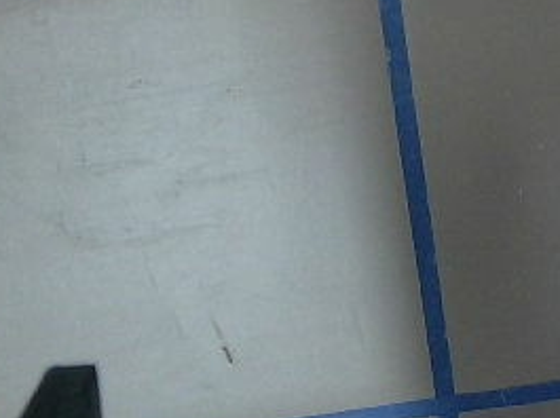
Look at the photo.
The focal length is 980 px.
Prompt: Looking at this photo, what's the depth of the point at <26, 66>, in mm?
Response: Its depth is about 447 millimetres.

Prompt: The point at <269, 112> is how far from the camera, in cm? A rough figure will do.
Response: Roughly 44 centimetres from the viewpoint.

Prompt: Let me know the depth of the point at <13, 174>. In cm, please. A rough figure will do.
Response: It's 46 centimetres away.

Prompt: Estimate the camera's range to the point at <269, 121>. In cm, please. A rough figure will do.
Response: 45 centimetres.

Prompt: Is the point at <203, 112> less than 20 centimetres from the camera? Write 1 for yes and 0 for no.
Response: 0

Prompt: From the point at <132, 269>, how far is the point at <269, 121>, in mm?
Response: I'd say 96 millimetres.

